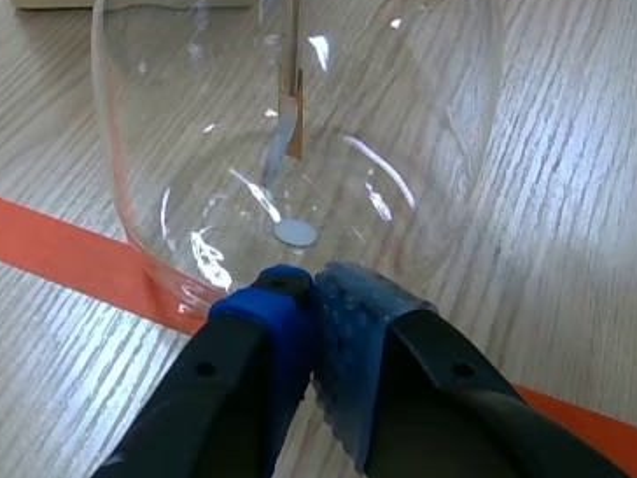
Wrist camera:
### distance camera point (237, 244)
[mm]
Its depth is about 173 millimetres.

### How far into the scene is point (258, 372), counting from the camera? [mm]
Roughly 97 millimetres from the viewpoint.

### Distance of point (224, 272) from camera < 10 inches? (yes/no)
yes

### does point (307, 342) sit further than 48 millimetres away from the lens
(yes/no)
yes

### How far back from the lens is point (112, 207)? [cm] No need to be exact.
Roughly 20 centimetres from the viewpoint.

